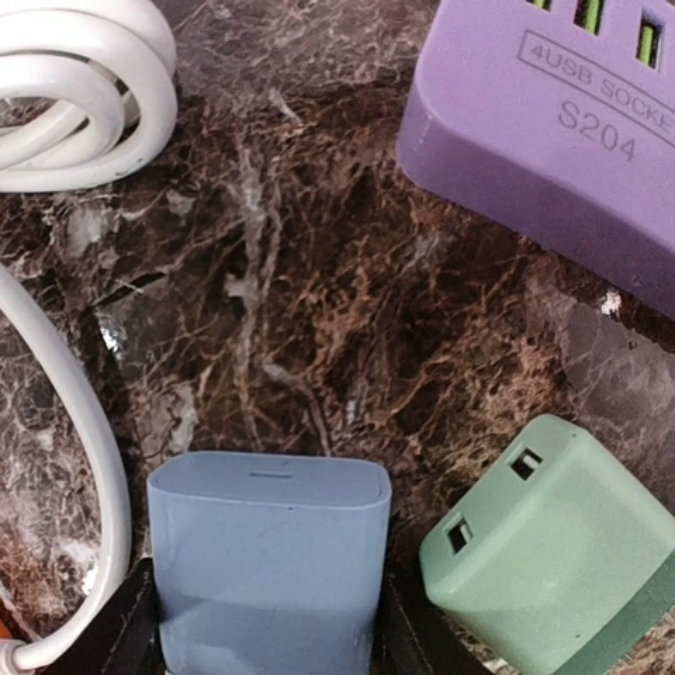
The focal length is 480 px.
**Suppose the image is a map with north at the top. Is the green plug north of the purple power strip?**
no

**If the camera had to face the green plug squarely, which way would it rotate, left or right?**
right

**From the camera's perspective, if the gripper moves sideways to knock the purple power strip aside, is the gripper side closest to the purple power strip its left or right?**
right

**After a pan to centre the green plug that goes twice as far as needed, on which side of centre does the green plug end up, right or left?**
left

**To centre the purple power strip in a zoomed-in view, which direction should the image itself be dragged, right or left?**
left

